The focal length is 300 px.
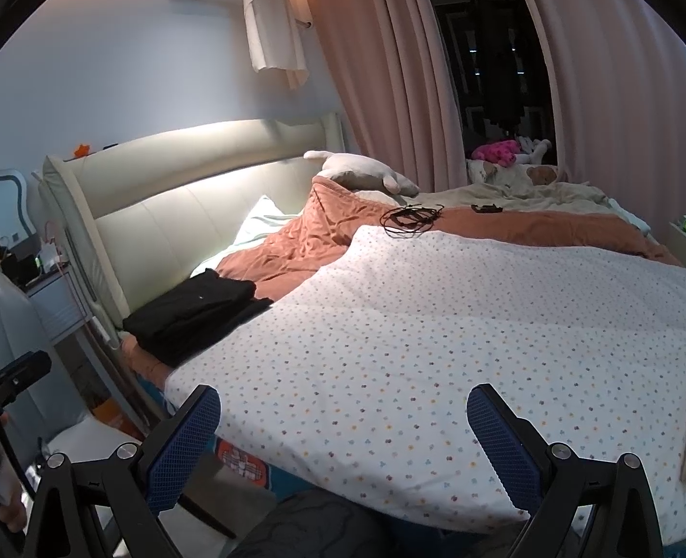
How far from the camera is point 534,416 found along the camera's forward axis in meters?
0.31

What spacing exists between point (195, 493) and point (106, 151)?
4.050 feet

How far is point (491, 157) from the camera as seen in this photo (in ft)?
4.88

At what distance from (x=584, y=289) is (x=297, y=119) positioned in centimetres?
168.0

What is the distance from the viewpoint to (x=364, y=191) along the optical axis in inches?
50.17

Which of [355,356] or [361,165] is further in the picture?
[361,165]

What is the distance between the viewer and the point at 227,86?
51.02 inches

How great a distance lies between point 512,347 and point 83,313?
1016 millimetres

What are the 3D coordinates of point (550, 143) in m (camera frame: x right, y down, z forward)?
(1.167, -0.800, 1.282)

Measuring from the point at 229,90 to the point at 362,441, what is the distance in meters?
1.69

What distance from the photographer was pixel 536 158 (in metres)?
1.36

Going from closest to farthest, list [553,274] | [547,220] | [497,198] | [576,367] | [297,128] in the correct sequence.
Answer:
[576,367] < [553,274] < [547,220] < [497,198] < [297,128]

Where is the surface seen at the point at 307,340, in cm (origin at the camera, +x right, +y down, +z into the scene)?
(-6.8, 11.8, 57.1)

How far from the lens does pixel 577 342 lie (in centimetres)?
39.5

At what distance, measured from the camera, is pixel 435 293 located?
657mm

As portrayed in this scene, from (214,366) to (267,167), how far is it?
1155mm

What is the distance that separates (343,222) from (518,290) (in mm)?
685

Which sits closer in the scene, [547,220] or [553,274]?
[553,274]

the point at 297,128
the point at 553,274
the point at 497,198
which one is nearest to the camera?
the point at 553,274

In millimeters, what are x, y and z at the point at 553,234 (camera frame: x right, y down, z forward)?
(638, -149, 748)

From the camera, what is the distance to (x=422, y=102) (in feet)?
4.80

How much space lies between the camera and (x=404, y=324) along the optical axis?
1.852 ft

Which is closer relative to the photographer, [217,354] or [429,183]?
[217,354]
